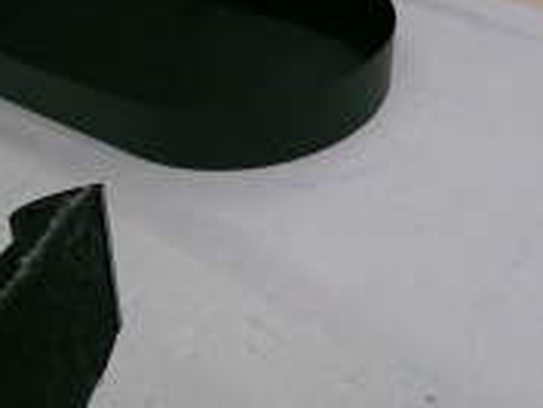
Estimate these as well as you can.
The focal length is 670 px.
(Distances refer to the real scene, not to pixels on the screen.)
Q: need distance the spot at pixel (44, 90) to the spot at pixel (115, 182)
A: Roughly 6.0 cm
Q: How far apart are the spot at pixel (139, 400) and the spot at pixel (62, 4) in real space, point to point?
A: Roughly 28.9 cm
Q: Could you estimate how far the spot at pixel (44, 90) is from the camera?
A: Roughly 30.8 cm
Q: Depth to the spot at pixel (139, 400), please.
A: Roughly 20.3 cm
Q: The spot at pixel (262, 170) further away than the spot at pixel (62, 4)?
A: No
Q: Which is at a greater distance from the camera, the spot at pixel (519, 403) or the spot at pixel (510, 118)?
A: The spot at pixel (510, 118)
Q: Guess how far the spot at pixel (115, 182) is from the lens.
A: Roughly 28.4 cm
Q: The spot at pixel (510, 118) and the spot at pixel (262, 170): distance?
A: Roughly 11.6 cm
